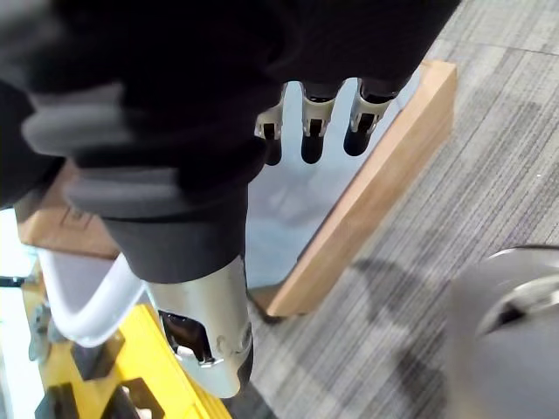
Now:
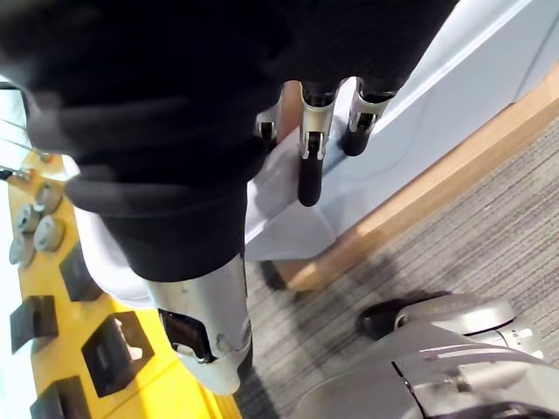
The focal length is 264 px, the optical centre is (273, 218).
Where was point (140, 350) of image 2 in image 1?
[149, 411]
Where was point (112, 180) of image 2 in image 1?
on the gripper
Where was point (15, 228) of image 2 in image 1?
[31, 328]
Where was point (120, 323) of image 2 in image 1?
[127, 389]
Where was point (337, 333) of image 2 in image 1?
[338, 351]
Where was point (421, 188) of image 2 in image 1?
[353, 196]
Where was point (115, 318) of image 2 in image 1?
[123, 385]
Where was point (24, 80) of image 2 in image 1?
on the gripper
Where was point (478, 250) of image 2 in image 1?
[436, 235]
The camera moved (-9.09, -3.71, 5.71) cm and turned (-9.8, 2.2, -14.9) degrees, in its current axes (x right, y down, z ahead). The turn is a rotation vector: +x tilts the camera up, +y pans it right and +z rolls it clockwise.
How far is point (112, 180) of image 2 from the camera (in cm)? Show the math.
Match in image 1: it moves with the camera, so can't triangulate
Depth by eye: about 5.3 cm
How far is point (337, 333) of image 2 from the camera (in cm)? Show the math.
Match in image 1: (338, 351)
Lens distortion: small
Corrected for the turn = (338, 351) rotated by (9.8, -2.2, 14.9) degrees = (295, 308)
Parallax in x = 295 - 337 = -42 px
Pixels from centre = 295 - 273 = 22 px
Depth = (focal length * move right - pixels from centre * move ahead) / parallax = (264 * (-9.09) - 22 * 5.71) / (-42) = (-2399.76 - 125.62) / (-42) = -2525.38 / (-42) = 60.1 cm
